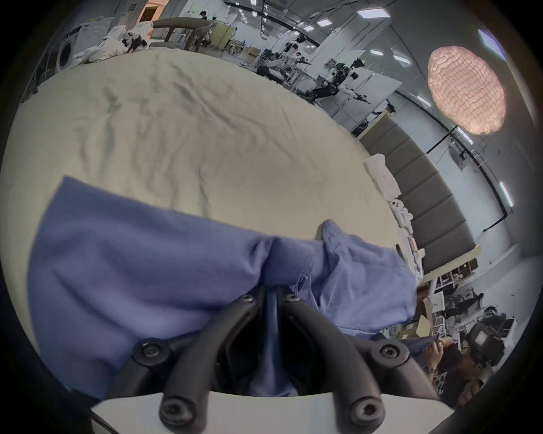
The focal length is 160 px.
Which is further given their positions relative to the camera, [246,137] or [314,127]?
[314,127]

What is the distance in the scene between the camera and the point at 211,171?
159 mm

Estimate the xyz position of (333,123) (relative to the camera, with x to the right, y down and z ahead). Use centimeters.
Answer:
(40.2, -61.2, 87.5)

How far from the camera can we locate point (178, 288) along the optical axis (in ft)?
0.299

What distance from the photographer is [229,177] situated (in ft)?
0.551

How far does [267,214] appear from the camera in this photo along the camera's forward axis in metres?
0.173

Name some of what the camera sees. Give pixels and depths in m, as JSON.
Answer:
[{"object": "shirt", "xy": [147, 258], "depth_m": 0.086}]

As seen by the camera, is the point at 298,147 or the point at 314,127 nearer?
the point at 298,147

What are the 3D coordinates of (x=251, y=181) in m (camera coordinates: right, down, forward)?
(-0.024, -0.042, 0.183)

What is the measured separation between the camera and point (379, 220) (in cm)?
39.5

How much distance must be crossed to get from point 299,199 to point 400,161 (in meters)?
1.057

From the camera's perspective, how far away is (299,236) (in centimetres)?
18.3

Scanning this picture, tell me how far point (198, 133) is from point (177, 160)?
0.201ft

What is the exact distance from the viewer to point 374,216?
378mm

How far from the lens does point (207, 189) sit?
146 millimetres

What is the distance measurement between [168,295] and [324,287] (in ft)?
0.433

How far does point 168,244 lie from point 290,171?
19.7 centimetres
